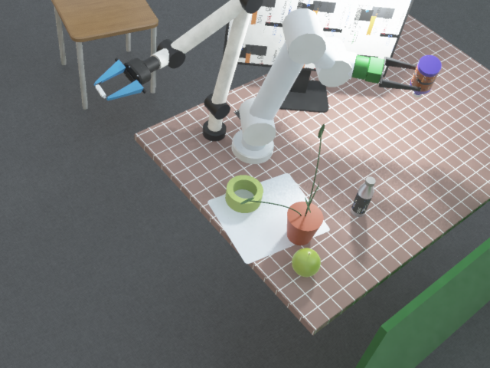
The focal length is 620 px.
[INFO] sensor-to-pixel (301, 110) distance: 2.2 m.
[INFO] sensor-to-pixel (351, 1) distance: 2.0 m.
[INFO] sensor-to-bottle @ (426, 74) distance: 1.9 m.
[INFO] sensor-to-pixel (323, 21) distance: 2.1 m.
